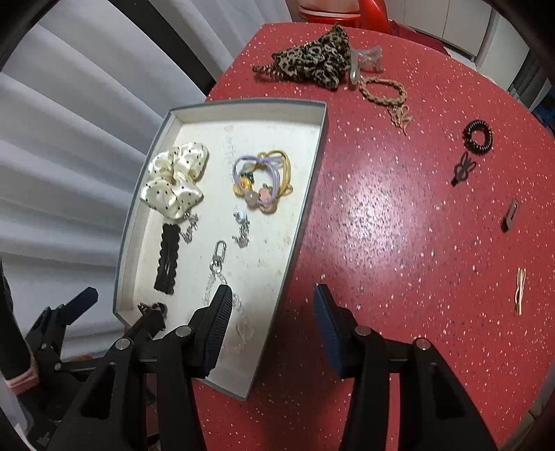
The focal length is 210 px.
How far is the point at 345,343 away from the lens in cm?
7.3

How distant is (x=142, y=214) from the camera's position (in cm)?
24.6

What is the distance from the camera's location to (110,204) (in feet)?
1.040

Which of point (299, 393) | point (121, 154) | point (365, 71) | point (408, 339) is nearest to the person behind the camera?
point (408, 339)

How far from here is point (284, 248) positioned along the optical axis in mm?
196

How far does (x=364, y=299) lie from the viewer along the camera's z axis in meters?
0.172

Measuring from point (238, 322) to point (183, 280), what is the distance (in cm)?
7.9

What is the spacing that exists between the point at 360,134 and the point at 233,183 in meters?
0.145

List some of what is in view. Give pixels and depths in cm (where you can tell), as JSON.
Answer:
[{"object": "leopard scrunchie", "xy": [312, 57], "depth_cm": 18.2}, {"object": "red table", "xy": [399, 226], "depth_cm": 17.1}, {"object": "black coil tie", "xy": [479, 137]}, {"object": "braided bracelet", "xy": [383, 92]}, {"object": "gold pin", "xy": [519, 291]}, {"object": "hair ties", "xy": [262, 177]}]

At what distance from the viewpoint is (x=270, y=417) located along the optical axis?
177 mm

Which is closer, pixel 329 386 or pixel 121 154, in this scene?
pixel 329 386

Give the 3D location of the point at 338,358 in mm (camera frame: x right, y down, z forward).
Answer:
(26, 48, 70)

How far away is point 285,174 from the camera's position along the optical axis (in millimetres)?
197

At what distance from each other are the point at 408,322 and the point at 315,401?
0.402ft

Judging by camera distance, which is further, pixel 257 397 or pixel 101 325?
pixel 101 325

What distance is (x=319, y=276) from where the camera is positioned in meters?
0.187

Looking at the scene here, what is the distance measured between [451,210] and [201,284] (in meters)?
0.273

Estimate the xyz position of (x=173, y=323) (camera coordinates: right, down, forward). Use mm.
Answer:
(-118, 104, 222)
